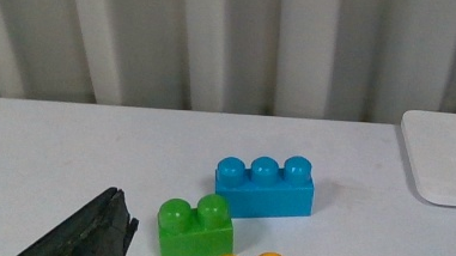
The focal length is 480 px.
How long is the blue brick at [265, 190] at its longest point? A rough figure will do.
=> about 0.10 meters
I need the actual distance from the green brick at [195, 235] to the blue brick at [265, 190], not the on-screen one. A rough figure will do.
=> about 0.09 meters
